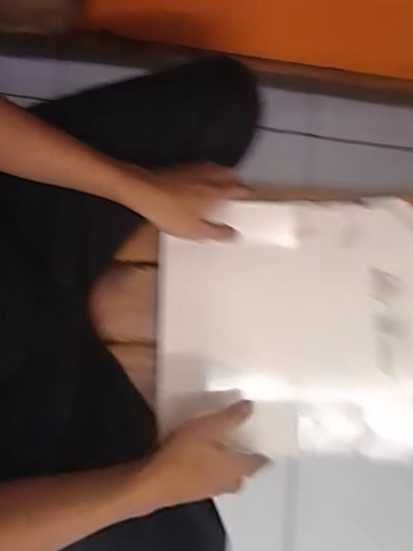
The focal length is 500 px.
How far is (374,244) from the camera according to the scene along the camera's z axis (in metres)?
0.652

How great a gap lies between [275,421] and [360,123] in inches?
31.49

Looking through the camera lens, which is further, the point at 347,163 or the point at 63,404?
the point at 347,163

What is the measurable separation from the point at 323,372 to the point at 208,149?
0.298 m

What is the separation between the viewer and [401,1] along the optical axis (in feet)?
2.928

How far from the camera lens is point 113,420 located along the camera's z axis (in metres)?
0.581

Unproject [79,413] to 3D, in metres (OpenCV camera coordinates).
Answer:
(-0.139, 0.138, 0.569)

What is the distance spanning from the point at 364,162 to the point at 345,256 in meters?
0.613

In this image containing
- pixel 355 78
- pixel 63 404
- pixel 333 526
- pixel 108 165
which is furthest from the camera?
pixel 333 526

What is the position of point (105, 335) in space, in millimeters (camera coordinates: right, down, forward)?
(-128, 65, 639)

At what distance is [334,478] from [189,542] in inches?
21.66

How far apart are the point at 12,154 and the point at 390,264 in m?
0.467

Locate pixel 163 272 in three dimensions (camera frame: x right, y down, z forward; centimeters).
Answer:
(-5.7, -1.2, 63.9)

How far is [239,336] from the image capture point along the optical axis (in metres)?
0.649

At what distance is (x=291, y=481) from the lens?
1144mm

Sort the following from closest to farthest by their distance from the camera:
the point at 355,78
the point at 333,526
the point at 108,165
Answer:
the point at 108,165
the point at 355,78
the point at 333,526

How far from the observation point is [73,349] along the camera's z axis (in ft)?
1.930

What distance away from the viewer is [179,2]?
0.813 metres

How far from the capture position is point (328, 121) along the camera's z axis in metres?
1.162

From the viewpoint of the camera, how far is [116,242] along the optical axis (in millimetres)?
639

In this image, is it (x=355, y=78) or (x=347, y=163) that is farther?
(x=347, y=163)

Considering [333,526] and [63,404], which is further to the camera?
[333,526]

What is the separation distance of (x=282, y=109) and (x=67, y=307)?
0.811 meters
